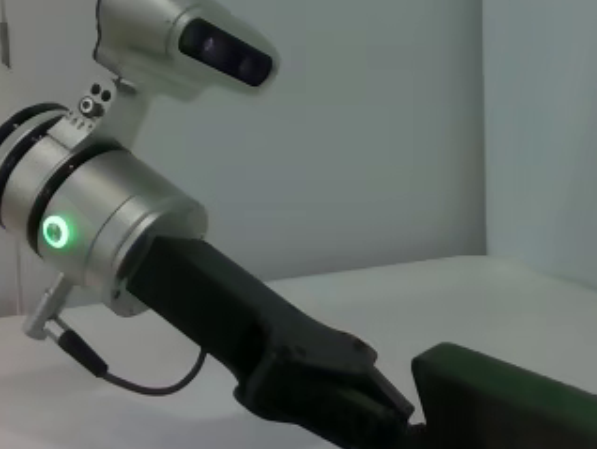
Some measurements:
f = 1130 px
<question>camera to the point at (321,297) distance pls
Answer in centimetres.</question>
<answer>The camera is 83.3 cm from the point at (321,297).</answer>
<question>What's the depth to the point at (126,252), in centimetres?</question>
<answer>Its depth is about 43.0 cm.</answer>
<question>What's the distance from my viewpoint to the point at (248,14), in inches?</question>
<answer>Depth: 32.9 in.</answer>
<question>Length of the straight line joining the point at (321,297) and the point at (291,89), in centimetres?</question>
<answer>I'd say 16.1 cm.</answer>
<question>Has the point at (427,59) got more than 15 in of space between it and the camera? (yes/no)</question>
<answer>Yes</answer>
